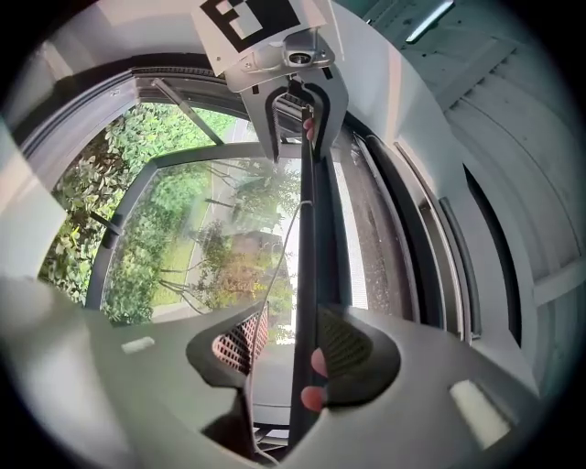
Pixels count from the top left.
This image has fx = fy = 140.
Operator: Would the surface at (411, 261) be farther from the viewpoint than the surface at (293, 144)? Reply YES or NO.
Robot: NO.
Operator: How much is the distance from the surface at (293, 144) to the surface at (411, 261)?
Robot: 43.8 cm.
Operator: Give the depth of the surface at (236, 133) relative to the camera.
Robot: 37.4 cm.
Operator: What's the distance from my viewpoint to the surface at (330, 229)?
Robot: 13.6 cm.
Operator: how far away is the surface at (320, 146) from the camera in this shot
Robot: 14.4 cm.
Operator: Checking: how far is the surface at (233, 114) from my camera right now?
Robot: 32.4 cm.
